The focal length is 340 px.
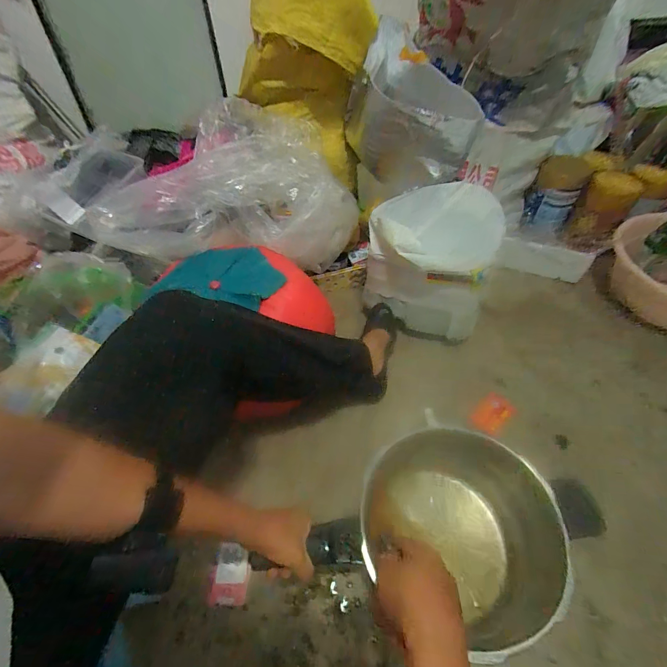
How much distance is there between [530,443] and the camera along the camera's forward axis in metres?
0.652

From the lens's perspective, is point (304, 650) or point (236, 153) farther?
point (236, 153)

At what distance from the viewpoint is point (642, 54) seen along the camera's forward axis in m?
1.119

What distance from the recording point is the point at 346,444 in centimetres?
69.3

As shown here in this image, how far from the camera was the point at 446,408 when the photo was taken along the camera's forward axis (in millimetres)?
729

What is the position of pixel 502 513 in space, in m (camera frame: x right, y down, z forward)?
(0.282, 0.299, 0.560)

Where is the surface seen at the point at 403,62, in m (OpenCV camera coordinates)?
(0.174, -0.676, 0.837)

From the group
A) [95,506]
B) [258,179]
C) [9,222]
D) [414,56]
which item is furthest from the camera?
[9,222]

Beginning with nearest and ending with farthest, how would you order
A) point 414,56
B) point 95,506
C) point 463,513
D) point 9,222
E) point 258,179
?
point 95,506 < point 463,513 < point 258,179 < point 414,56 < point 9,222

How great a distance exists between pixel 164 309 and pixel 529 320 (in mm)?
857

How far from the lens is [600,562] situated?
0.550 m

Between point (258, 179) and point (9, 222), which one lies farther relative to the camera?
point (9, 222)

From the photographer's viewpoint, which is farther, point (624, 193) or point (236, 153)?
point (624, 193)

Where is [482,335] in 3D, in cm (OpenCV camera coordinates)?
(36.1, 0.6, 81.6)

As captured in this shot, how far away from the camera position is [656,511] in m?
0.607

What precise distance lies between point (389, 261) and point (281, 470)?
1.559ft

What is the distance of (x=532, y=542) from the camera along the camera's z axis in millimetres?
526

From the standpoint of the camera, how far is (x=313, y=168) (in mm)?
765

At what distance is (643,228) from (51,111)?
191.5 centimetres

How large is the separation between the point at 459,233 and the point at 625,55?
1.035 meters

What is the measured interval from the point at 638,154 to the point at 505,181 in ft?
1.628

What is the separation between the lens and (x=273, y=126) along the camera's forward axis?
35.15 inches

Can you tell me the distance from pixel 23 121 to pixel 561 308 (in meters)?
1.587
